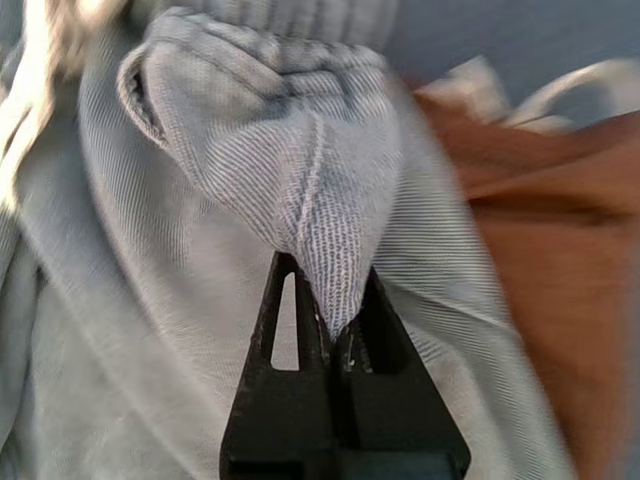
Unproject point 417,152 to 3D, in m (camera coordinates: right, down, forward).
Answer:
(0.030, -0.028, 0.139)

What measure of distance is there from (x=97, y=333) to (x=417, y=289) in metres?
0.116

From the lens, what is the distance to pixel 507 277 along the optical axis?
0.150 metres

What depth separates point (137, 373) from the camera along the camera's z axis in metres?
0.154

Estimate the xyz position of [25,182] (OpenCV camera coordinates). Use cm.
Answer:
(-11.2, -2.2, 15.3)

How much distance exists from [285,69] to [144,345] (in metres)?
0.109

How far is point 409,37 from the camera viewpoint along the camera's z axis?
17.6 centimetres

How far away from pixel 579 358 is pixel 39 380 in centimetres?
21.2

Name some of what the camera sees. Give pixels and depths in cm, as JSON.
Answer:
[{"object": "elastic waistband", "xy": [315, 87], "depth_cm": 13.4}]

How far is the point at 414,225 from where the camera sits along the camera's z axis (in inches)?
5.45

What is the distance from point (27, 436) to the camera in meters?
0.182

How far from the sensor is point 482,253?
0.492 feet

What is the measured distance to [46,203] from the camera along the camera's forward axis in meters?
0.154

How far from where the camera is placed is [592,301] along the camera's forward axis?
14.5 cm

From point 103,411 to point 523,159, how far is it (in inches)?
7.73
